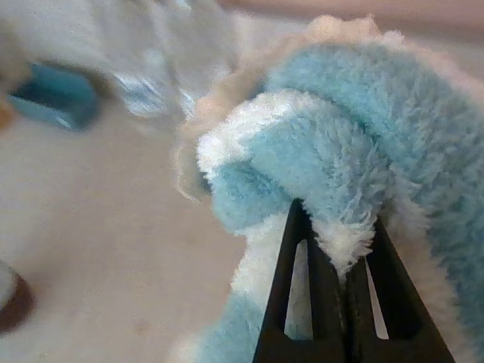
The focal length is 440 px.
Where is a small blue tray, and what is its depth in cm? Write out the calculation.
Location: (56, 99)
Edges: (48, 122), (63, 69)
Size in pixels = sqrt((63 - 48)^2 + (122 - 69)^2) = 55 px
Actual size: about 7.4 cm
Depth = focal length * actual size / size in pixels = 440 * 7.4 / 55 = 59.2 cm
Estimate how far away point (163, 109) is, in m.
0.528
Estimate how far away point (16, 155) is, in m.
0.543
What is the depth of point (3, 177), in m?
0.521
